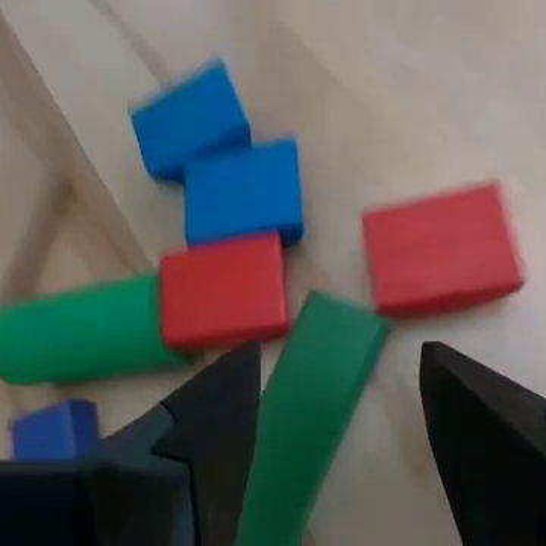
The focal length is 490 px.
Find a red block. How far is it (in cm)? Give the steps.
Position in the image: (445, 264)
Edges: (371, 270), (510, 236)
Apparent span = √((510 − 371)² + (270 − 236)²) = 143 px
Actual span ≈ 3.6 cm
Depth = focal length × actual span ÷ apparent span = 490 × 3.6 ÷ 143 = 12.3 cm
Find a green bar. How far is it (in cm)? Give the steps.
Position in the image: (81, 334)
Edges: (71, 291), (89, 379)
Apparent span = √((89 − 71)² + (379 − 291)²) = 90 px
Actual span ≈ 2.9 cm
Depth = focal length × actual span ÷ apparent span = 490 × 2.9 ÷ 90 = 15.8 cm
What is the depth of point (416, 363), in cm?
14.2
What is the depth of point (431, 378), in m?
0.097
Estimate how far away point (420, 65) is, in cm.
16.7
